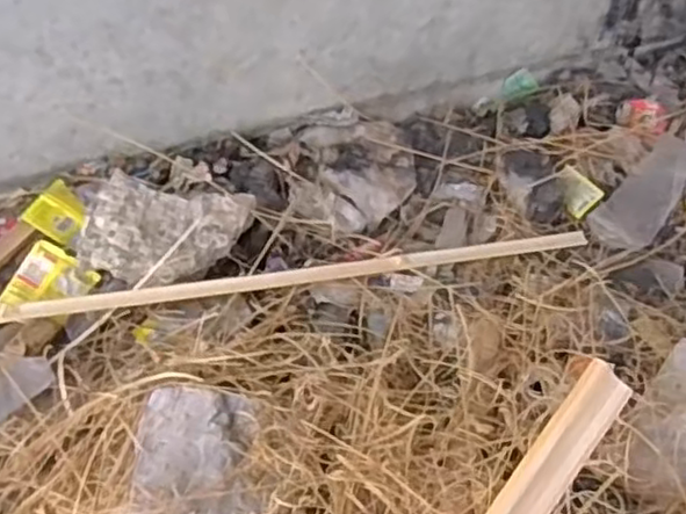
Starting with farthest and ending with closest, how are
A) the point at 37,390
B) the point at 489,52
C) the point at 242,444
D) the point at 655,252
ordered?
1. the point at 489,52
2. the point at 655,252
3. the point at 37,390
4. the point at 242,444

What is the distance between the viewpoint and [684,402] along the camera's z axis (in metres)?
0.97

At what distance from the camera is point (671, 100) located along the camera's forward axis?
55.19 inches

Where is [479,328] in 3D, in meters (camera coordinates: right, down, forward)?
(0.184, 0.097, 1.004)

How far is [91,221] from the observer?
1099 mm

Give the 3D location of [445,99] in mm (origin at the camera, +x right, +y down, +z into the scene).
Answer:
(186, -281, 1386)

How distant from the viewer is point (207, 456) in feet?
2.86

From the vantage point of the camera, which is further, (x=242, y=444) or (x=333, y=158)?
(x=333, y=158)

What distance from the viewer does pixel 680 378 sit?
99.0 cm

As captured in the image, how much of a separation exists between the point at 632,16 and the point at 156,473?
1133 mm

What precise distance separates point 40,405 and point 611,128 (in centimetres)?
103.2

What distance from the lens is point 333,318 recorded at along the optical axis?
110.0 centimetres

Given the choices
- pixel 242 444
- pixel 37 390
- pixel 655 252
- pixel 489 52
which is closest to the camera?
pixel 242 444

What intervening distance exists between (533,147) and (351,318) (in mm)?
458

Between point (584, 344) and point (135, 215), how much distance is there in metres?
0.66

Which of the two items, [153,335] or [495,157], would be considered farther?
[495,157]

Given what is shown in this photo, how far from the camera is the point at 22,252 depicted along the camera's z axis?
113.1 centimetres

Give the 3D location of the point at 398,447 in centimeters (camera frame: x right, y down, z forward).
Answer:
(6.4, 21.5, 84.7)

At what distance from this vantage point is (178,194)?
3.862 ft

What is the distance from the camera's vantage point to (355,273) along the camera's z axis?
113.9cm

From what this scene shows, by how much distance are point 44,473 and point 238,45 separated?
2.185 feet

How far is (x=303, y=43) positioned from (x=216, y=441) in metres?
0.64

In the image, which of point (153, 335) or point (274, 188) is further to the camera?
point (274, 188)
